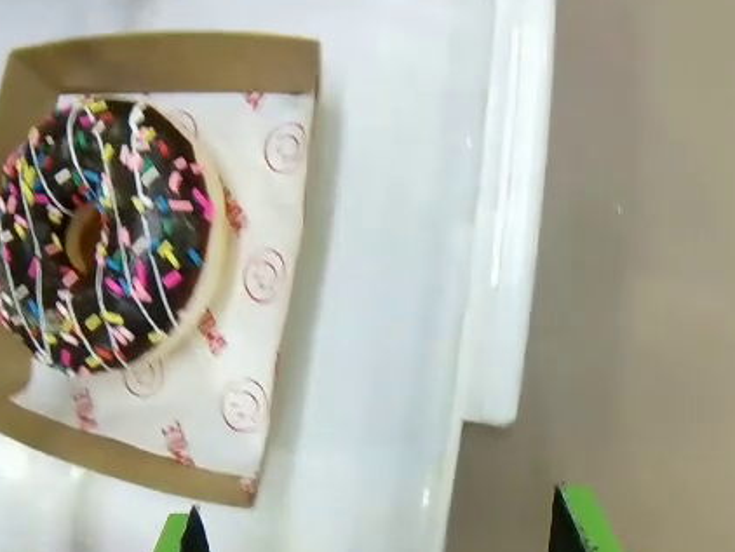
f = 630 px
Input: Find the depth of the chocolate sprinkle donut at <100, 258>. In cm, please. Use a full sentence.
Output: Seen from the camera, the chocolate sprinkle donut at <100, 258> lies at a depth of 18.5 cm.
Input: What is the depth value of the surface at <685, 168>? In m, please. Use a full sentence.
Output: The estimated depth of the surface at <685, 168> from the camera is 0.191 m.
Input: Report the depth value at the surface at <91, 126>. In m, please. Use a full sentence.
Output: In camera coordinates, the surface at <91, 126> has a depth of 0.190 m.
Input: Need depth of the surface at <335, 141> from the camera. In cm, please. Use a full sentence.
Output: The z-distance from the camera to the surface at <335, 141> is 20.8 cm.
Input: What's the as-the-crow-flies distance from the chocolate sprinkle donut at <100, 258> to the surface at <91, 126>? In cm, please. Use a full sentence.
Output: The distance separating the chocolate sprinkle donut at <100, 258> and the surface at <91, 126> is roughly 4.5 cm.
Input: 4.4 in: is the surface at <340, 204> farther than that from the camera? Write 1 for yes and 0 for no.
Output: 1
